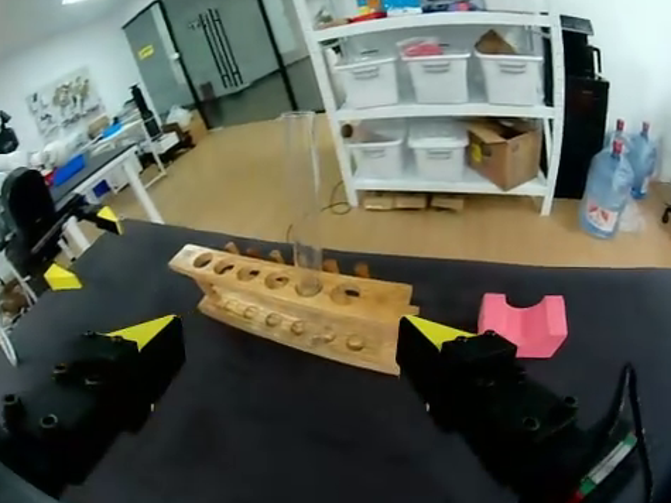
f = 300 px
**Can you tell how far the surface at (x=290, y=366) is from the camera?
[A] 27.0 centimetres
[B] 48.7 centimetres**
[A]

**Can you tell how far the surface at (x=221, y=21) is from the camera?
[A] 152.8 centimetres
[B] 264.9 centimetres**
[B]

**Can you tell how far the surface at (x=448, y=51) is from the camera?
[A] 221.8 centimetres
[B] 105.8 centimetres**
[B]

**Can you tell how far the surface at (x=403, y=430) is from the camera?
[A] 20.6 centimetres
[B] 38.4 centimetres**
[A]

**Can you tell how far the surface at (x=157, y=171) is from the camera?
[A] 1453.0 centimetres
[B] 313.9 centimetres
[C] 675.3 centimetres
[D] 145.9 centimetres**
[B]

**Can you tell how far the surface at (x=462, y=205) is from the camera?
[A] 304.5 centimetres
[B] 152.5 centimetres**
[B]

